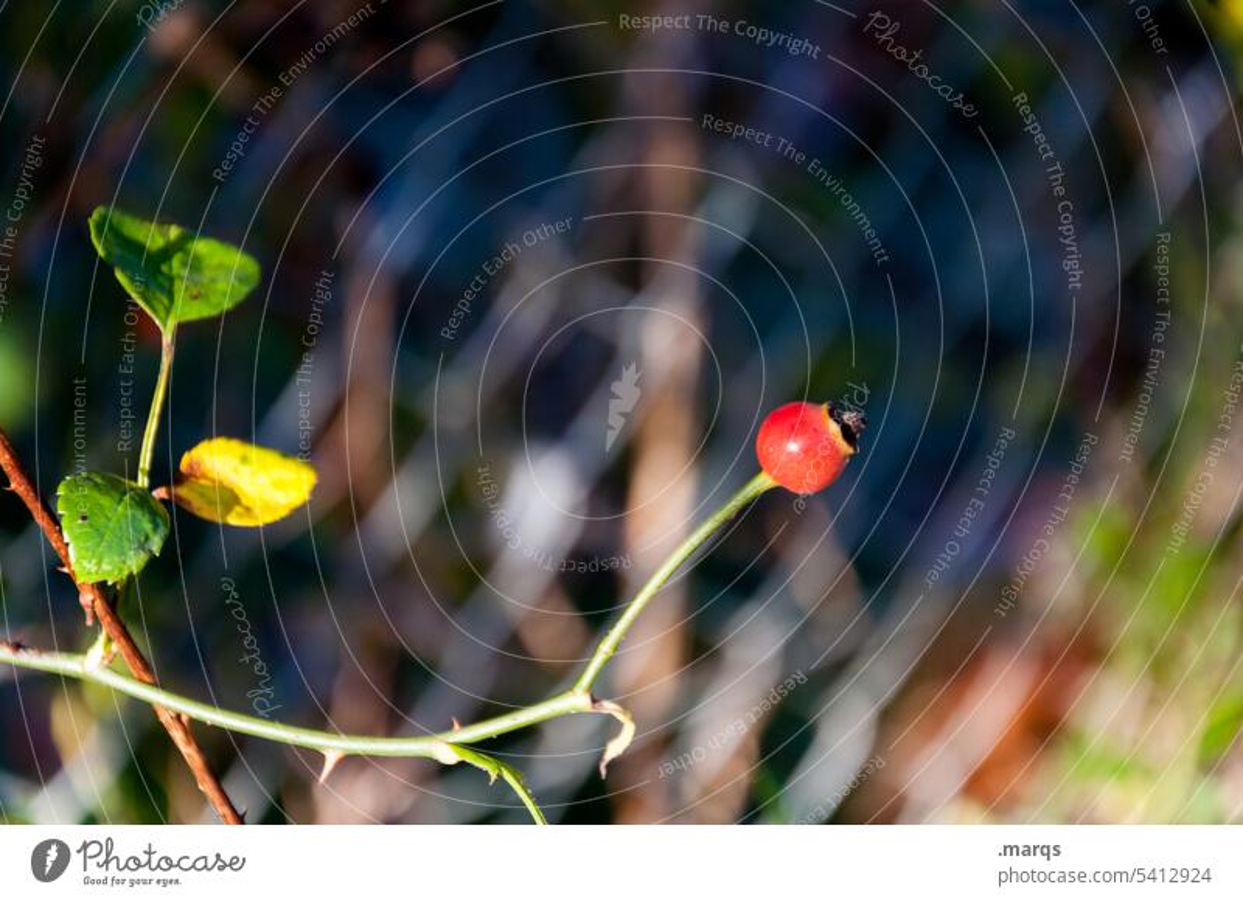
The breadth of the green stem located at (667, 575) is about 0.2 cm.
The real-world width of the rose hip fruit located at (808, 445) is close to 1.2 cm.
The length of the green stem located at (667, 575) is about 3.5 cm.
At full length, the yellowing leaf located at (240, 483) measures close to 2.1 cm.
